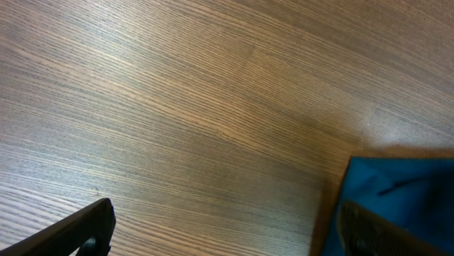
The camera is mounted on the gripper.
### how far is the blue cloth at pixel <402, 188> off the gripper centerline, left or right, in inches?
8.5 in right.

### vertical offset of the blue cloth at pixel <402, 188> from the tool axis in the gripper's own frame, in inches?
4.6 in down.

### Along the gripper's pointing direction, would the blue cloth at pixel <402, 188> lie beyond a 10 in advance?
No.

